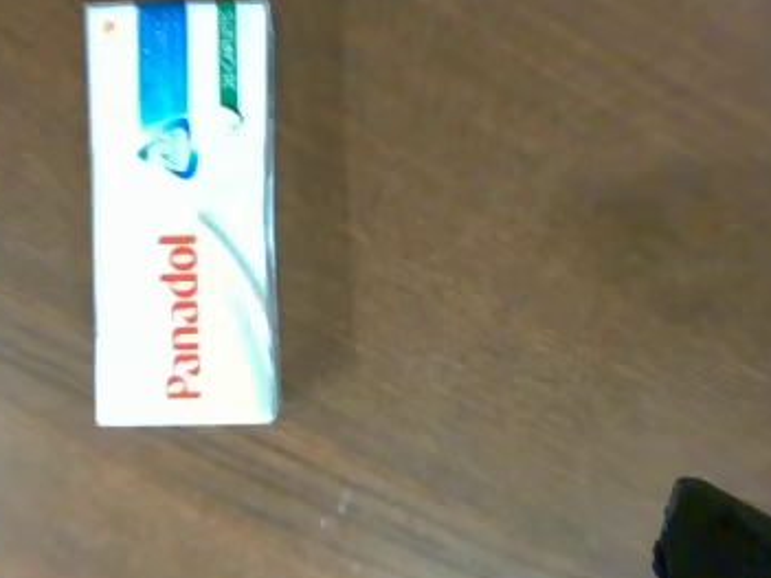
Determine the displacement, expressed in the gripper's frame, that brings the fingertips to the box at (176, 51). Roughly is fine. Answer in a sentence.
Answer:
The hand-frame displacement from the fingertips to the box at (176, 51) is 0.04 m to the left, 0.04 m up and 0.14 m forward.
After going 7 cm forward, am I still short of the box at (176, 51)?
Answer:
yep
